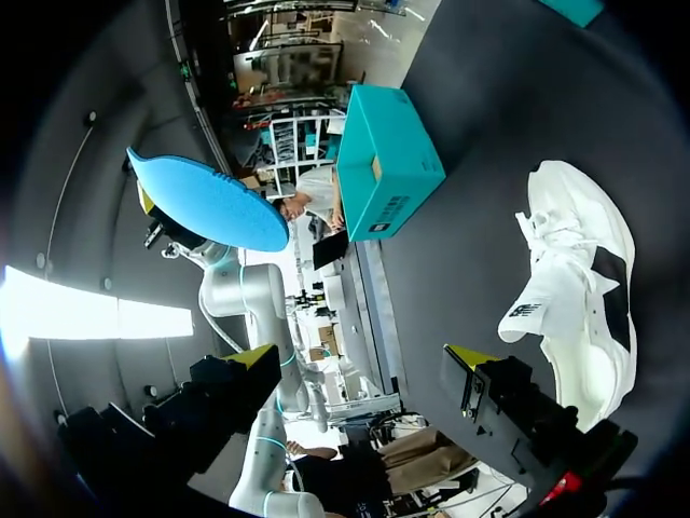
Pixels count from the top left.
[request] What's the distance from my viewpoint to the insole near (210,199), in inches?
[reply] roughly 5.2 inches
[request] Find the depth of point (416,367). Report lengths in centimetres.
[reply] roughly 67.9 centimetres
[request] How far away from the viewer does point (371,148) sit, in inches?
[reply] roughly 27.1 inches
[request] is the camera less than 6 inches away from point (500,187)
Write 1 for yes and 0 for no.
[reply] 0
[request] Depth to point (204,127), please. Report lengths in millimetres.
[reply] roughly 2590 millimetres
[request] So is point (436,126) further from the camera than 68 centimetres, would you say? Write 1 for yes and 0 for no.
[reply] 0
